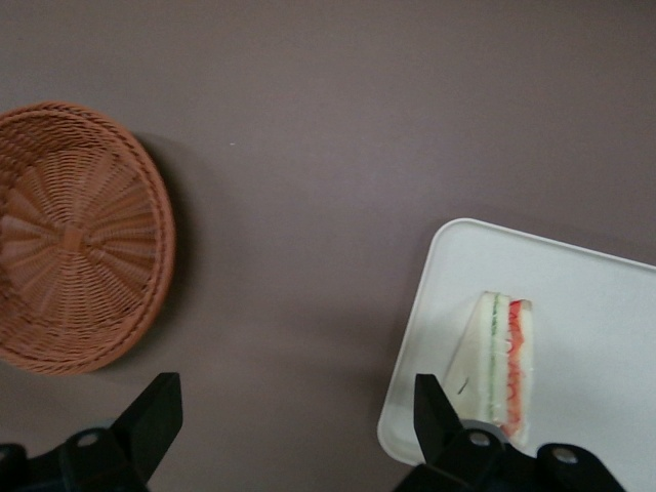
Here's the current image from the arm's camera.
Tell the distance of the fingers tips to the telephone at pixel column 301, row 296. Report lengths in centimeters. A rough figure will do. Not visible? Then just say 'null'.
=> null
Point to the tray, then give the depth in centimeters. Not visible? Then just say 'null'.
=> column 574, row 309, 39cm
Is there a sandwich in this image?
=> Yes.
